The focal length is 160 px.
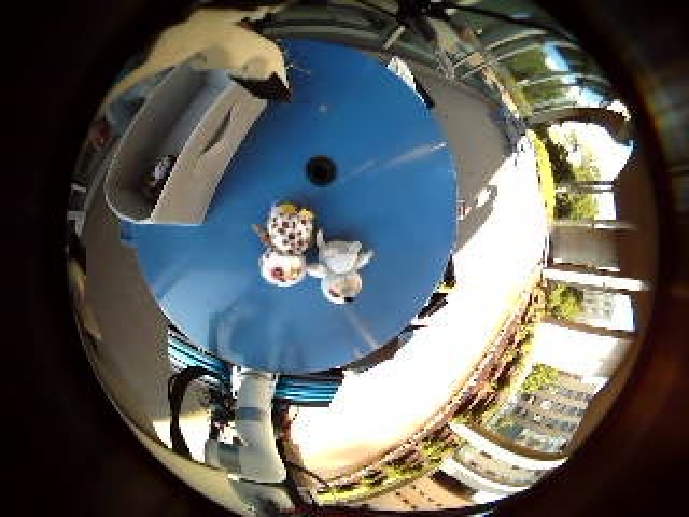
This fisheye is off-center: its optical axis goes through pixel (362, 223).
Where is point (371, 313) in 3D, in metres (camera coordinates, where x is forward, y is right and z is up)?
(0.434, 0.031, -0.215)

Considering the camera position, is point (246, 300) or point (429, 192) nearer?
point (246, 300)

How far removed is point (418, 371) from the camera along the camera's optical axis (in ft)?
6.02

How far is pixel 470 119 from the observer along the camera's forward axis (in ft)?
7.06

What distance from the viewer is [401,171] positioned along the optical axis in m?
0.45

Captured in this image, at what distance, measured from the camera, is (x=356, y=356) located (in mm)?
421

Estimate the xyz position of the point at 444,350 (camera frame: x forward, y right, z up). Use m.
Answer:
(2.048, 1.332, -1.779)

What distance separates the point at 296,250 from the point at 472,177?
2.71 meters

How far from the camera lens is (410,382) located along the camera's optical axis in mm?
1785

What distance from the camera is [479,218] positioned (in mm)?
2183

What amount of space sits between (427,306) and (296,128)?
56.84 inches

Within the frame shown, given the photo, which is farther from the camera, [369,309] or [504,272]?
[504,272]

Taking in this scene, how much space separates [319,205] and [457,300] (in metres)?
2.49

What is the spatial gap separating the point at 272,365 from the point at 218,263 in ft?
0.95

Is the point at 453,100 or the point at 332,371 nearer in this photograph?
the point at 332,371

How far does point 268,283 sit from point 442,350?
2.80m

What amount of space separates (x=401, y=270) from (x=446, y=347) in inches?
103.27

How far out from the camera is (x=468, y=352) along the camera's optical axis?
243.2 centimetres

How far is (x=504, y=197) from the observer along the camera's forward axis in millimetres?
2714

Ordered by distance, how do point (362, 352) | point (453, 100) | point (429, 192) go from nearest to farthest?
point (362, 352) < point (429, 192) < point (453, 100)

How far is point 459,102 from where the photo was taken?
6.656ft

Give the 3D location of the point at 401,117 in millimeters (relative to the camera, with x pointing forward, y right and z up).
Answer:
(445, 135, 392)

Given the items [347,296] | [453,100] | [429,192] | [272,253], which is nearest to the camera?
[272,253]
